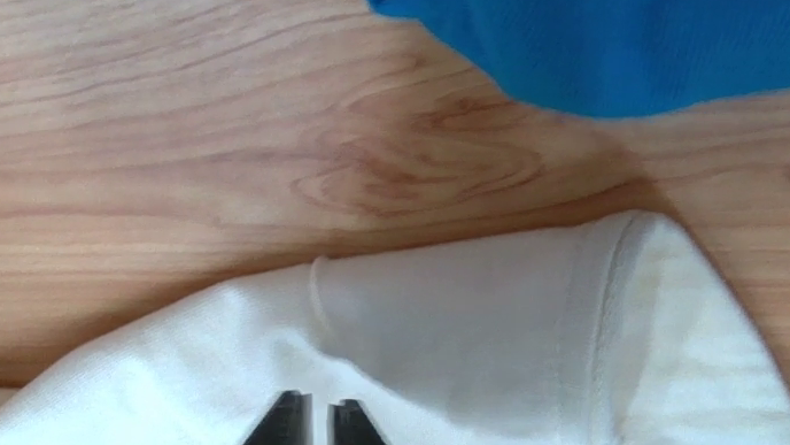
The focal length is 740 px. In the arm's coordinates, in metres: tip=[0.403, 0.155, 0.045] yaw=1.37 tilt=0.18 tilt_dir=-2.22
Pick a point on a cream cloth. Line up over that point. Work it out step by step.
Cream cloth: at (549, 355)
Going straight down, the gripper lands at: (327, 347)
Offset right in the image ~ 0.045 m
Offset up in the image ~ 0.007 m
Image right, in the arm's axes = (cos(yaw), sin(yaw)) = (cos(1.37), sin(1.37)) = (0.199, 0.980)
Image up, in the arm's axes = (-sin(yaw), cos(yaw)) = (-0.980, 0.199)
Move = offset right * image right + offset up * image up = 0.045 * (0.199, 0.980) + 0.007 * (-0.980, 0.199) = (0.002, 0.045) m
Goal = tip + move = (0.403, 0.155) + (0.002, 0.045) = (0.405, 0.200) m
Distance to move = sqrt(0.002**2 + 0.045**2) = 0.045 m
Lined up before the move (within 0.02 m)? 0.045 >= 0.02, so no
